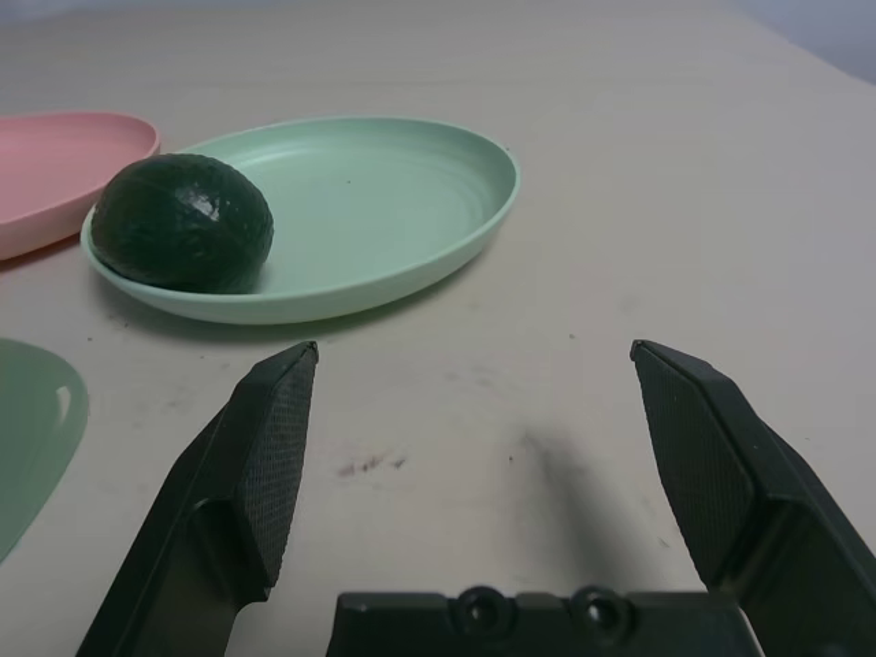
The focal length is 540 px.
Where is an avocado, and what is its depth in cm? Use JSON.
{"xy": [179, 223], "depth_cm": 17.2}
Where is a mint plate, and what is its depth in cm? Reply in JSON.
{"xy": [397, 192], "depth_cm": 26.3}
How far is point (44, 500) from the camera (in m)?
0.15
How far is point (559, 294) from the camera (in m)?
0.20
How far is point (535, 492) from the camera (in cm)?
14.1
